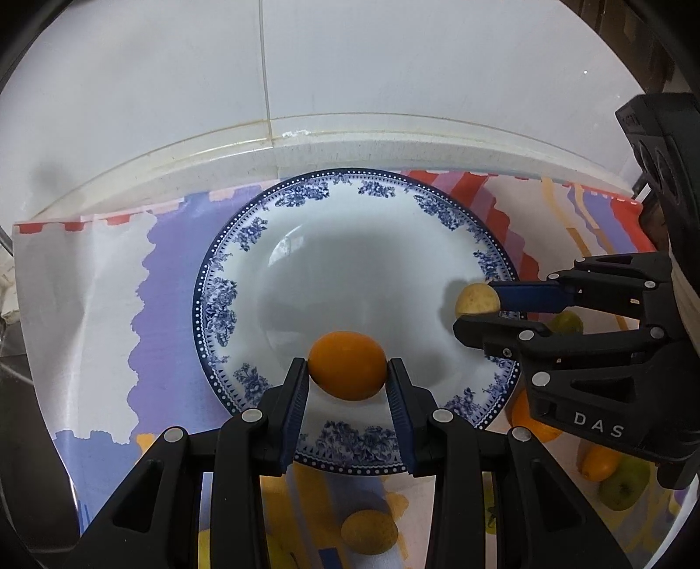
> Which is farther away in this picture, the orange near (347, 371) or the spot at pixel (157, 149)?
spot at pixel (157, 149)
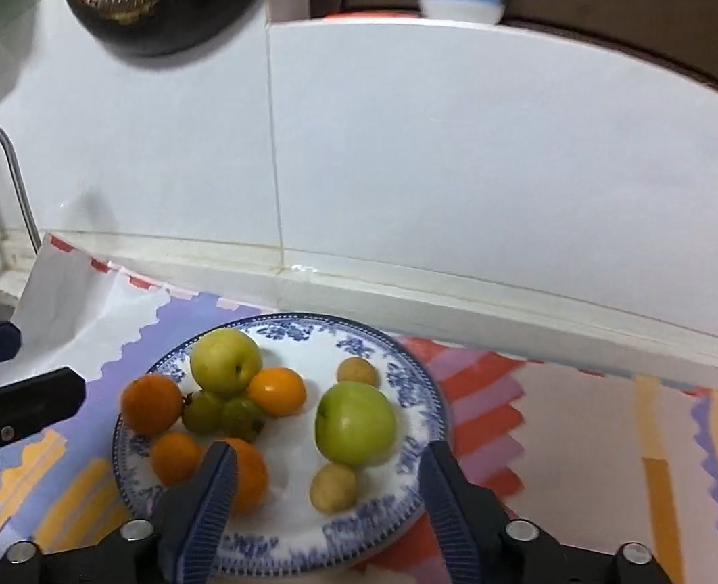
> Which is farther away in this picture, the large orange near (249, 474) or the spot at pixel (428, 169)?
spot at pixel (428, 169)
